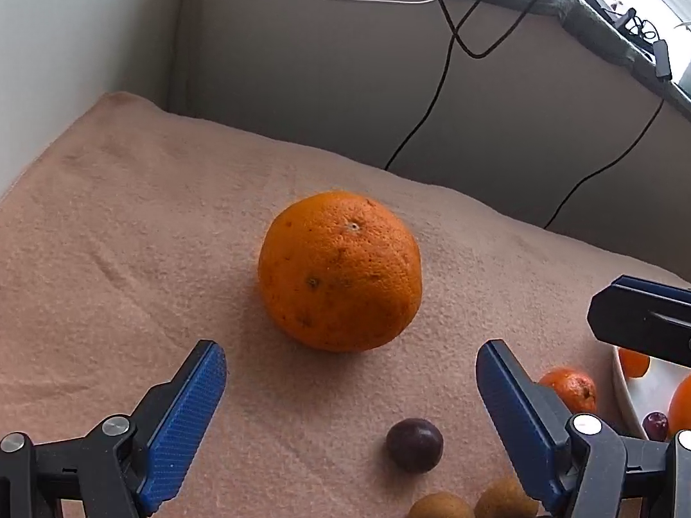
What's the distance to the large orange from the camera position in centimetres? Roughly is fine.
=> 15 cm
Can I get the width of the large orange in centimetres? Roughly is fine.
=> 7 cm
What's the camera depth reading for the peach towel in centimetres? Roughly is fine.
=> 17 cm
